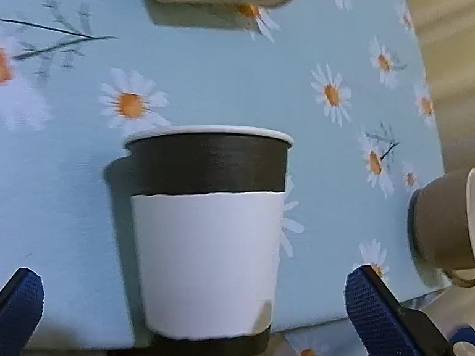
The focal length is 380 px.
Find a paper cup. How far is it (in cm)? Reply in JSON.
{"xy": [207, 202], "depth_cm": 13.8}
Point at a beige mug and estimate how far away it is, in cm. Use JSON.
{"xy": [451, 211], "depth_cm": 29.0}
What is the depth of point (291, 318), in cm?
22.6
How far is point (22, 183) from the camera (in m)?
0.155
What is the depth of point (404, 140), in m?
0.363
